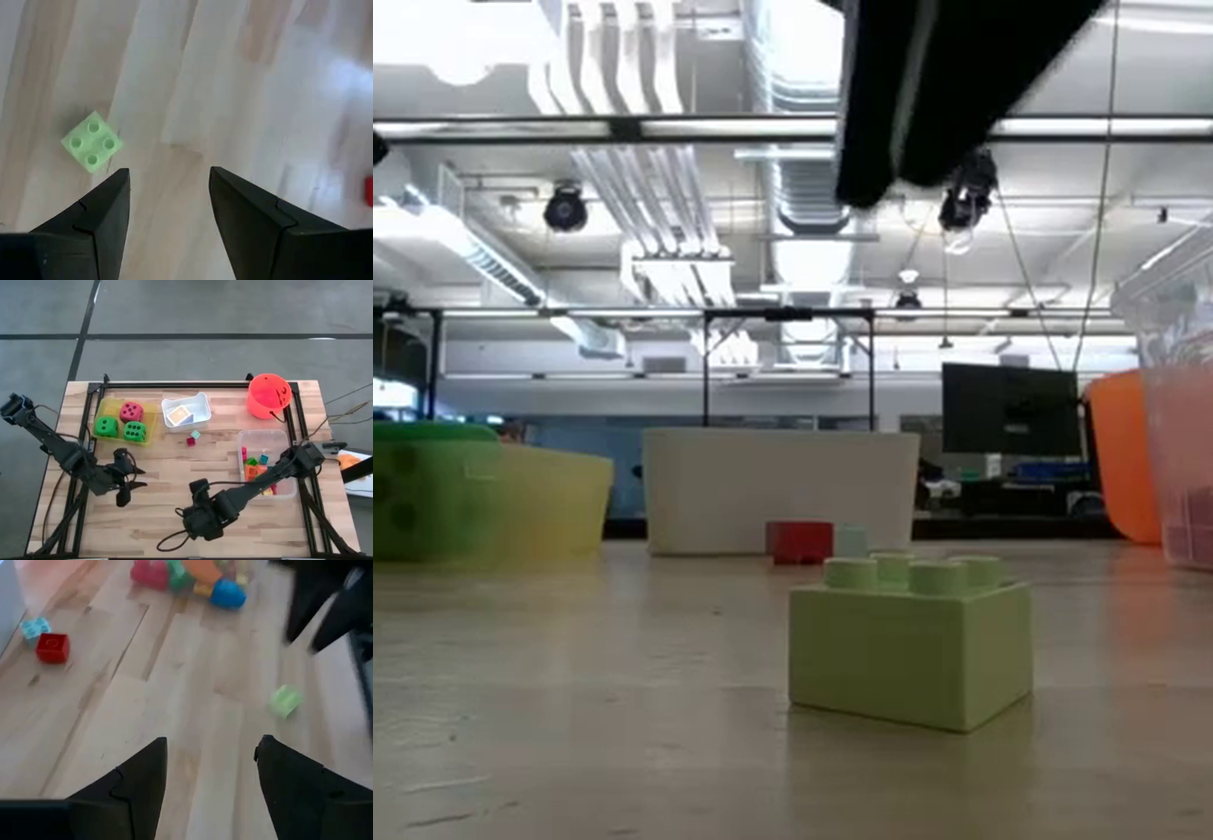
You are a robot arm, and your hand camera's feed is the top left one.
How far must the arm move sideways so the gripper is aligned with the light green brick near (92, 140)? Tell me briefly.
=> Estimate: 0.052 meters to the left.
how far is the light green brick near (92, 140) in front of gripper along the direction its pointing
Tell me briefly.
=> Roughly 0.071 meters.
